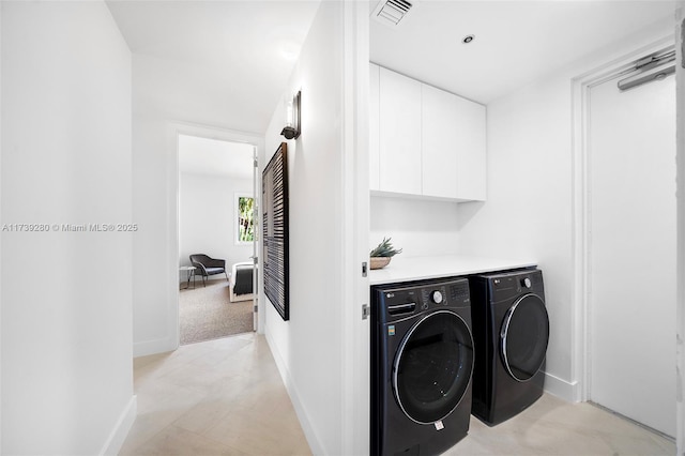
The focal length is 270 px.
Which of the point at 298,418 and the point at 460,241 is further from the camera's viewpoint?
the point at 460,241

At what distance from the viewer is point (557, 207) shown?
1.86m

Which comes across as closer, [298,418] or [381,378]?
[381,378]

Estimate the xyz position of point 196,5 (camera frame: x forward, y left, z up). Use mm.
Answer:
(1346, 733, 1114)

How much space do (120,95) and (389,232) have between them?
1.92 meters

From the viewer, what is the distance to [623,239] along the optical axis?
166 cm

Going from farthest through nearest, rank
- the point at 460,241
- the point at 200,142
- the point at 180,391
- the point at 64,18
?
the point at 200,142 > the point at 460,241 > the point at 180,391 > the point at 64,18

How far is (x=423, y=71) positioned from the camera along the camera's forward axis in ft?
6.14

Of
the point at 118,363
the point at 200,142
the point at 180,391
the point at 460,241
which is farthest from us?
the point at 200,142

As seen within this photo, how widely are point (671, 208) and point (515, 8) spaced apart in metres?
1.38

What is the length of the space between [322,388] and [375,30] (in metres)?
1.92

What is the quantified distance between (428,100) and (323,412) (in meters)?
2.12

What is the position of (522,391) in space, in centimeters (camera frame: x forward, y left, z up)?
(169, -113, -103)

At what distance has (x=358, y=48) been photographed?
1.09 metres

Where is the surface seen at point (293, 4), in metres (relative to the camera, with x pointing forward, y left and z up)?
(1.34, 0.24, 1.12)

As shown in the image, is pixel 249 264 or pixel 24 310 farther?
pixel 249 264

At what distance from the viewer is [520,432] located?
1541mm

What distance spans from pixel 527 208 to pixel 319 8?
1922mm

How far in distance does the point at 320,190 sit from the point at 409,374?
0.97 metres

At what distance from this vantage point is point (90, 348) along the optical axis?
1.18 m

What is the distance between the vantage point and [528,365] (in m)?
1.69

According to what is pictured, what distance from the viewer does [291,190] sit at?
74.4 inches

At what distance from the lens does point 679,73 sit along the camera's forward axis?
1.27 feet
